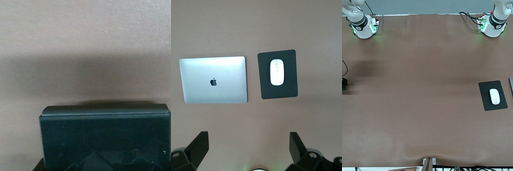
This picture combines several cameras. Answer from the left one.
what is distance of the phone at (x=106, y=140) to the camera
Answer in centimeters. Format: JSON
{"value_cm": 13.2}
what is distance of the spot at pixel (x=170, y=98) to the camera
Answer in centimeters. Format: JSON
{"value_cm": 14.9}
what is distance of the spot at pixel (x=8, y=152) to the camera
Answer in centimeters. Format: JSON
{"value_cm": 17.7}
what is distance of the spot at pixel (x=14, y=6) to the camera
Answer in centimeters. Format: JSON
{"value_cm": 15.5}
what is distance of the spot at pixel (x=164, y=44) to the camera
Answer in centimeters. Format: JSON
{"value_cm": 14.3}
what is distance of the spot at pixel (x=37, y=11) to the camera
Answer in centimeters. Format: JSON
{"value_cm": 15.3}
